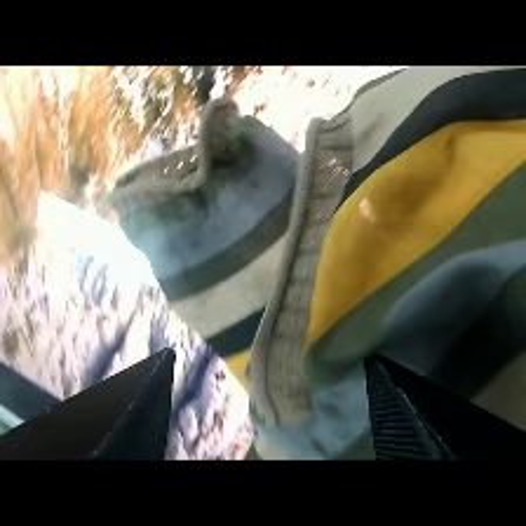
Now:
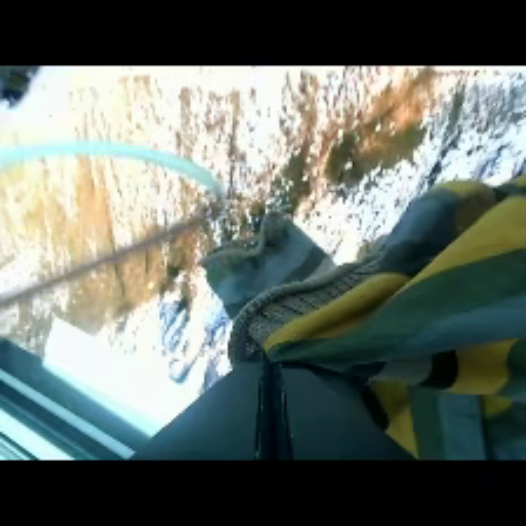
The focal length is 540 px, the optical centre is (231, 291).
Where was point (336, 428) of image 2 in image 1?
on the gripper
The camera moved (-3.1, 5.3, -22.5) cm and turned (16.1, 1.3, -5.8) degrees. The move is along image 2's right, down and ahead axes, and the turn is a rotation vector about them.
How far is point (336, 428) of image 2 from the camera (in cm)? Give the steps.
In image 1: it moves with the camera, so can't triangulate
Depth by eye ~ 11.4 cm
